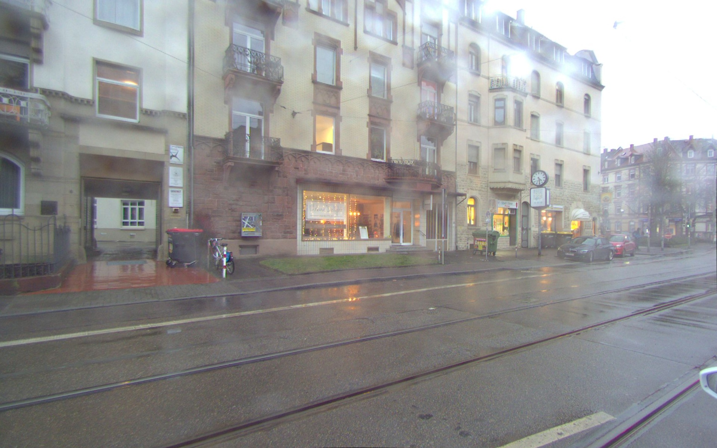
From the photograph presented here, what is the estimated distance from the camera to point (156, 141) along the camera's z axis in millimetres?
14519

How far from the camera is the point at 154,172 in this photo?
15.3 metres

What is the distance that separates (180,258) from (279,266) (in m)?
3.53

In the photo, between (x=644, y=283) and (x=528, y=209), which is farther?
(x=528, y=209)

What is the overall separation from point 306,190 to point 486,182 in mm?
14055

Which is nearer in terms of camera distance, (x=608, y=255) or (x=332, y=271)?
(x=332, y=271)

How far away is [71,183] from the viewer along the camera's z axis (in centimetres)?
1303

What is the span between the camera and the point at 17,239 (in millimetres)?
12174

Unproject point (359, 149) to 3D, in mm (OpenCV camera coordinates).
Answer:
(-122, -4062, 20247)

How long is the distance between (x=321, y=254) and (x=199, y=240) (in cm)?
495

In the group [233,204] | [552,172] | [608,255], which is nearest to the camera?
[233,204]

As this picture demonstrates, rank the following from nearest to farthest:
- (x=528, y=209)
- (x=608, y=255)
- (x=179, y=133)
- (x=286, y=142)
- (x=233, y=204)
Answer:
(x=179, y=133) < (x=233, y=204) < (x=286, y=142) < (x=608, y=255) < (x=528, y=209)

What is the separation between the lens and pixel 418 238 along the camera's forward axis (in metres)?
22.9

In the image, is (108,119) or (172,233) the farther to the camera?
(108,119)

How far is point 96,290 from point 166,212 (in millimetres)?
6950

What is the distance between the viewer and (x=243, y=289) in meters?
9.17

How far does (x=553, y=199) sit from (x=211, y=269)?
97.8 feet

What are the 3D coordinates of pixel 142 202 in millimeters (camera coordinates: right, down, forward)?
(-20327, -2119, 34153)

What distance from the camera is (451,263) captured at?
15.9 m

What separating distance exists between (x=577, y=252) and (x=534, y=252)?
2355mm

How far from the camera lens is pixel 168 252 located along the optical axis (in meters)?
13.0

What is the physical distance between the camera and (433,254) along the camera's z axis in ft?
65.2

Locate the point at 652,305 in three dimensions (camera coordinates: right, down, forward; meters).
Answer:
(5.89, 1.53, 7.44)
